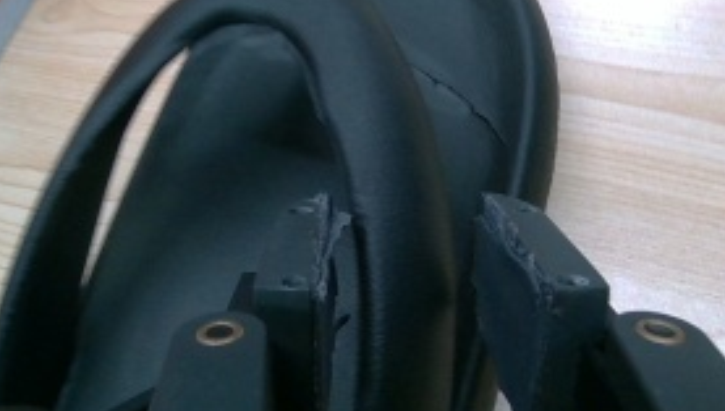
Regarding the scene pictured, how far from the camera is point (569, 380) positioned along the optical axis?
0.074 metres

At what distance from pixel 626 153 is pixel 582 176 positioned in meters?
0.015

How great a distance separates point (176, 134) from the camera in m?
0.183

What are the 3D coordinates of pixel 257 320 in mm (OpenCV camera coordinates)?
(-13, 15, 72)

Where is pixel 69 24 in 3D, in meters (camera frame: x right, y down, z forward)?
(-0.114, -0.070, 0.220)

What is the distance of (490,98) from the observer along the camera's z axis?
15.9cm

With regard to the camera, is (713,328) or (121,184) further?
(121,184)

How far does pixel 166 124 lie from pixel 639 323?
0.513ft

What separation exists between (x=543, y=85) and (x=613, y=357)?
0.102 m

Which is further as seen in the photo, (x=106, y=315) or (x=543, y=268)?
(x=106, y=315)

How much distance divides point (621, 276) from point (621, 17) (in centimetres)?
8.6

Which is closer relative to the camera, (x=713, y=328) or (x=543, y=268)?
(x=543, y=268)

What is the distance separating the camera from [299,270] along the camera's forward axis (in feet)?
0.250

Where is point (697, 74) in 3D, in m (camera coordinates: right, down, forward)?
(0.100, -0.039, 0.169)

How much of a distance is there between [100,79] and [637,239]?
185 millimetres

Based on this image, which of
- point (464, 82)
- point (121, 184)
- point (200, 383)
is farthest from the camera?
point (121, 184)

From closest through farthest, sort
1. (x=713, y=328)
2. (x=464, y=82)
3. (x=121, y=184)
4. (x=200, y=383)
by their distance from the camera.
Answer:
(x=200, y=383) < (x=713, y=328) < (x=464, y=82) < (x=121, y=184)

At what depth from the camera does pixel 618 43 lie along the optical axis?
0.178 m

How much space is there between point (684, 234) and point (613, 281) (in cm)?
2.3

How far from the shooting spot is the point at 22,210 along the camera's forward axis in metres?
0.189

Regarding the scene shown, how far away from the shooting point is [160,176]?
180mm

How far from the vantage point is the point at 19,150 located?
19.9cm

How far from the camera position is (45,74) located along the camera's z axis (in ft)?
0.695
